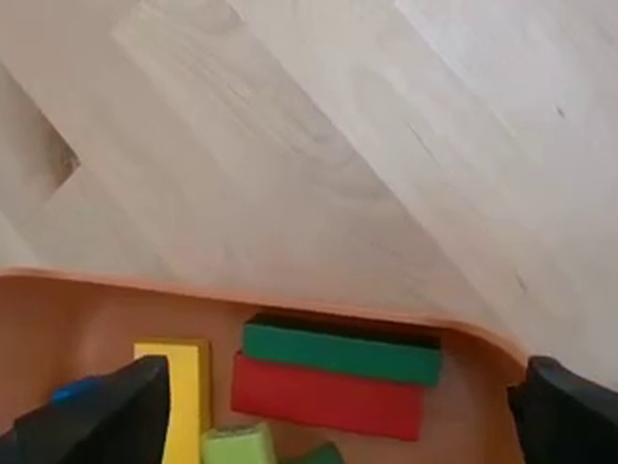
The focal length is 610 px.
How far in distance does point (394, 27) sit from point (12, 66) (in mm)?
173

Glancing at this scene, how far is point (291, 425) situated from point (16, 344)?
11.5cm

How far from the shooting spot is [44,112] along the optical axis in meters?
0.277

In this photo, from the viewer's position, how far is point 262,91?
0.256 metres

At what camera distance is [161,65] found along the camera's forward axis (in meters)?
0.265

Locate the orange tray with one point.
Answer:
(25,332)

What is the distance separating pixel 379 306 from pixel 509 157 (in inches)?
3.01

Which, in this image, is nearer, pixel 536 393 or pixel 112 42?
pixel 536 393

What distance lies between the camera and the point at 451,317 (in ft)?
0.798

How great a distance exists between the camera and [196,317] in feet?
0.858

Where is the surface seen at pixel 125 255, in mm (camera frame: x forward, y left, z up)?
(272, 83, -11)

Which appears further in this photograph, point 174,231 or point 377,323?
point 174,231

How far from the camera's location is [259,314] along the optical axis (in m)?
0.250

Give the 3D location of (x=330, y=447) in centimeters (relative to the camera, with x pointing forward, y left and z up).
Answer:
(24.5, -0.9, -8.9)

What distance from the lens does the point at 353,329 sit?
235 millimetres

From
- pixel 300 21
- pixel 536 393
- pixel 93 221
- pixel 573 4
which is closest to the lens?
pixel 536 393

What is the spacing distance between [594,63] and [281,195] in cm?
12.8

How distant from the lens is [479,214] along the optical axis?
0.240 m
